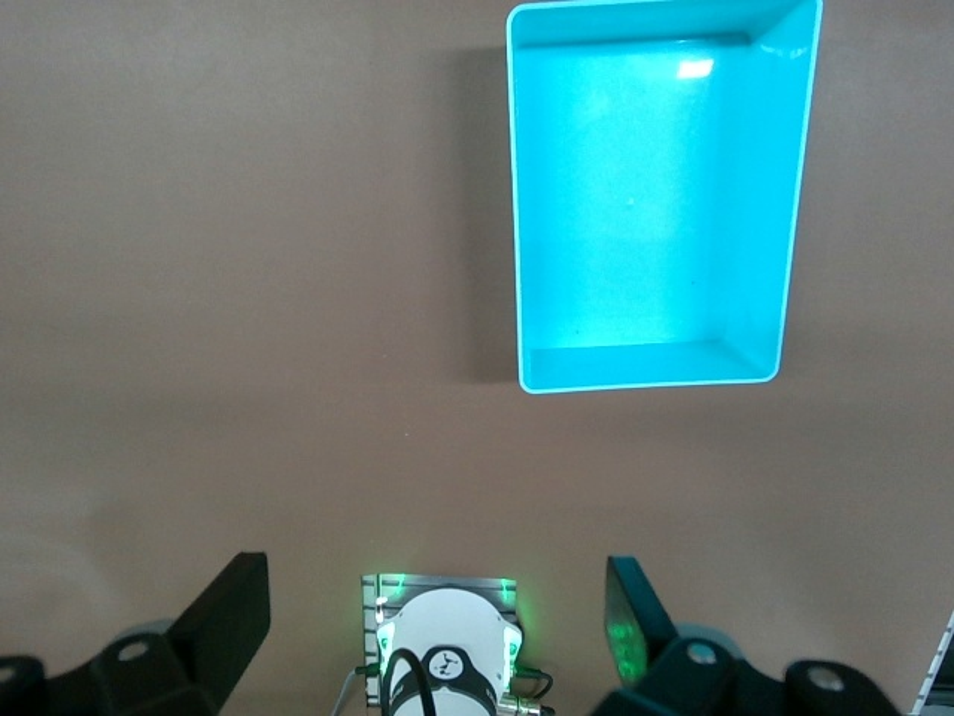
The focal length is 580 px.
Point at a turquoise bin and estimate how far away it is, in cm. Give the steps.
Location: (661, 111)
Edges: (513, 198), (797, 190)
Apparent span = √((797 − 513)² + (198 − 190)²) = 284 px
Physical span ≈ 25.6 cm
Depth = focal length × physical span / apparent span = 580 × 25.6 / 284 = 52.3 cm
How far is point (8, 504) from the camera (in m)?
0.699
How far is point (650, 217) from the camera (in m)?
0.589
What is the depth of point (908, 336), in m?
0.628
